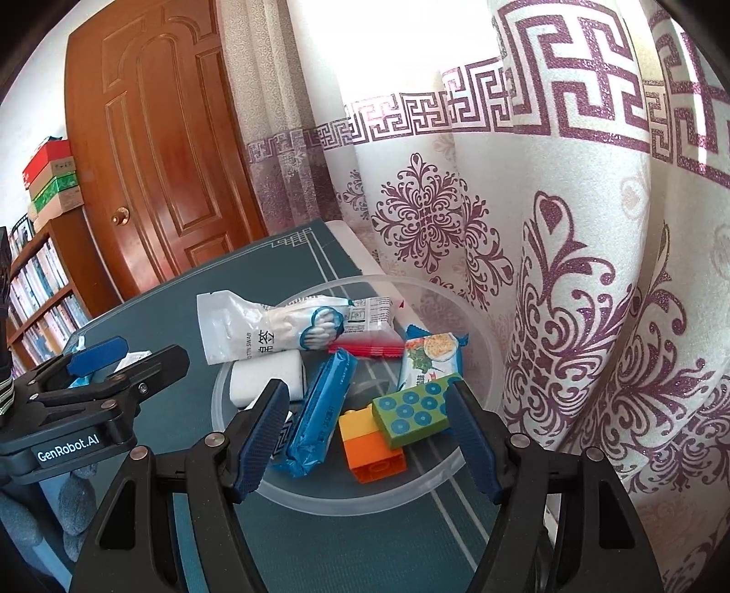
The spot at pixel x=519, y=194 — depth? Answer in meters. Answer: It's about 0.138 meters away.
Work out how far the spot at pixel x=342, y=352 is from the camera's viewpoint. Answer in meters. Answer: 0.190 meters from the camera.
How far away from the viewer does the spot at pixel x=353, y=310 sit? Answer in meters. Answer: Close to 0.258 meters.
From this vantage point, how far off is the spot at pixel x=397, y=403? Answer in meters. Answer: Maybe 0.153 meters.
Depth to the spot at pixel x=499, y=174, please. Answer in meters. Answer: Close to 0.147 meters.
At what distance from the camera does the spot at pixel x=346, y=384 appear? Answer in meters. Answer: About 0.180 meters from the camera.
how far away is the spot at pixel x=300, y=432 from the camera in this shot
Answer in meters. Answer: Somewhere near 0.152 meters.
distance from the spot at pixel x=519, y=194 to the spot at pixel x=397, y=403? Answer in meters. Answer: The distance is about 0.142 meters.
